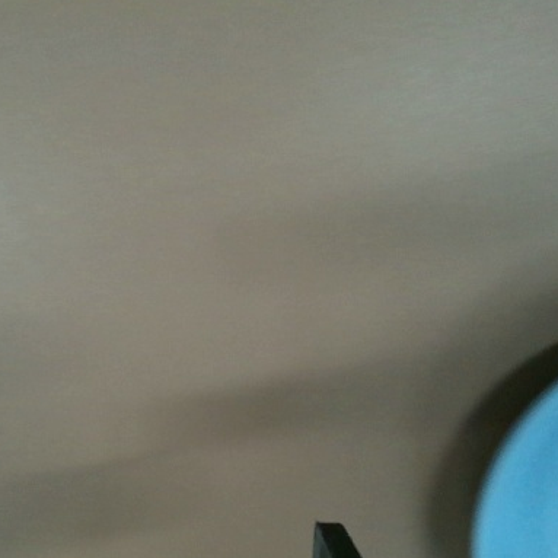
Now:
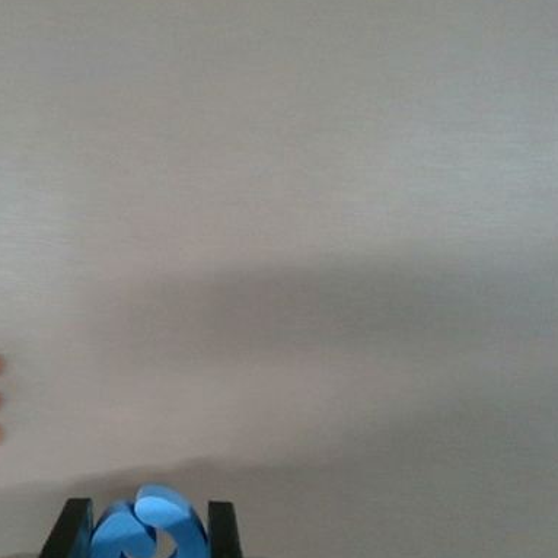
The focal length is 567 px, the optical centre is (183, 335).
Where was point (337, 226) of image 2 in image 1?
[34, 230]
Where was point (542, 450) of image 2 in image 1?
[215, 385]
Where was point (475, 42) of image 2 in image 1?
[118, 80]
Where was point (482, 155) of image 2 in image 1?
[136, 165]
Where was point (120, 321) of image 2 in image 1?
out of view
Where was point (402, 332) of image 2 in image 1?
[94, 305]
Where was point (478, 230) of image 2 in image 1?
[141, 223]
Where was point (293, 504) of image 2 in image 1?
[34, 434]
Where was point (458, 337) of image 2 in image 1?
[137, 305]
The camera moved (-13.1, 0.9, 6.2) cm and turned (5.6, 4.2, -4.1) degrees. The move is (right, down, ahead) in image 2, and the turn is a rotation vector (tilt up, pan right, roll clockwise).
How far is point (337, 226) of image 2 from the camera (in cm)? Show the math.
In image 1: (34, 230)
Lens distortion: small
With the camera's turn undone = (34, 230) rotated by (-5.6, -4.2, 4.1) degrees = (-3, 273)
Disparity in x = -3 − 337 = -340 px
Pixels from centre = -3 − 183 = -186 px
Depth = (focal length × move right − pixels from centre × move ahead) / disparity = (567 × (-13.1) − (-186) × 6.2) / (-340) = (-7427.7 − (-1153.2)) / (-340) = -6274.5 / (-340) = 18.5 cm
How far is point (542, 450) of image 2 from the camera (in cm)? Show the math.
In image 1: (215, 385)
Lens distortion: small
With the camera's turn undone = (215, 385) rotated by (-5.6, -4.2, 4.1) degrees = (168, 442)
Disparity in x = 168 − 542 = -374 px
Pixels from centre = 168 − 183 = -15 px
Depth = (focal length × move right − pixels from centre × move ahead) / disparity = (567 × (-13.1) − (-15) × 6.2) / (-374) = (-7427.7 − (-93)) / (-374) = -7334.7 / (-374) = 19.6 cm
